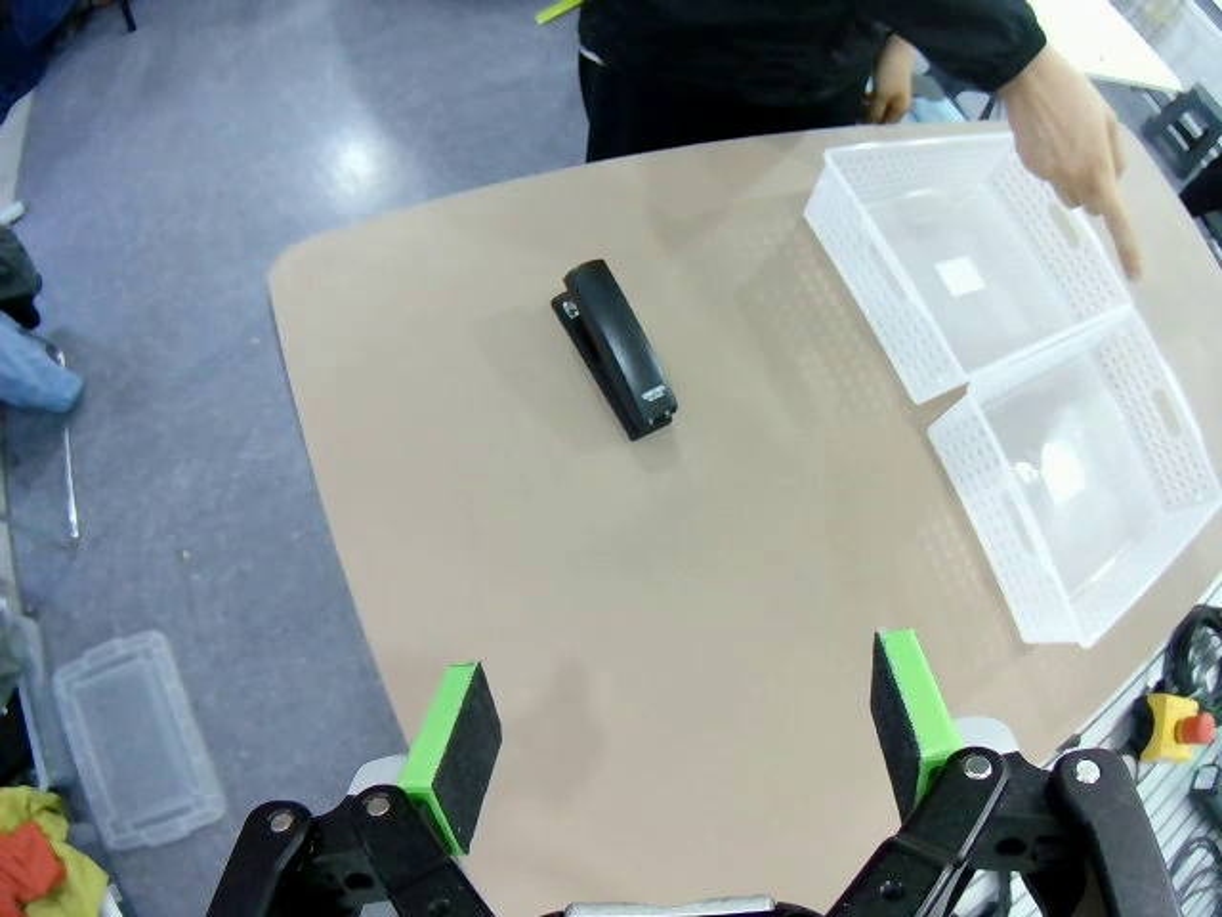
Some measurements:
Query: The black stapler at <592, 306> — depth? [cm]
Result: 43.6 cm or so.
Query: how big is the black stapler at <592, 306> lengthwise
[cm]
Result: That's around 11.7 cm.
